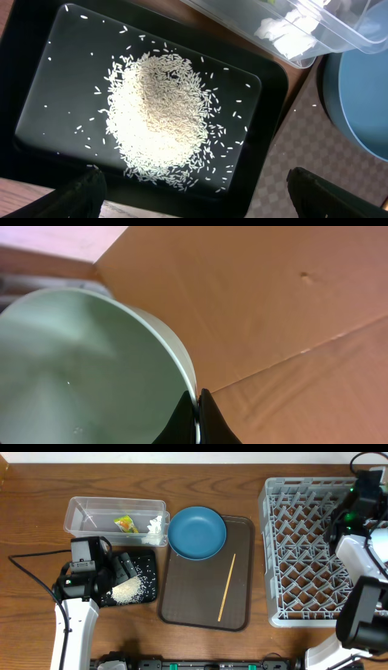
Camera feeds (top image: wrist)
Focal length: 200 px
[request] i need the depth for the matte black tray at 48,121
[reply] 0.209 metres.
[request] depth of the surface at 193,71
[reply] 0.235 metres.
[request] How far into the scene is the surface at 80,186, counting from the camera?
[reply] 0.075 metres.
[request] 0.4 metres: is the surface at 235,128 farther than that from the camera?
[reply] No.
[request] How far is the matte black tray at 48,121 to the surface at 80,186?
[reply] 0.176 metres.
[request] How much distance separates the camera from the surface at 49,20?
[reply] 0.202 metres.
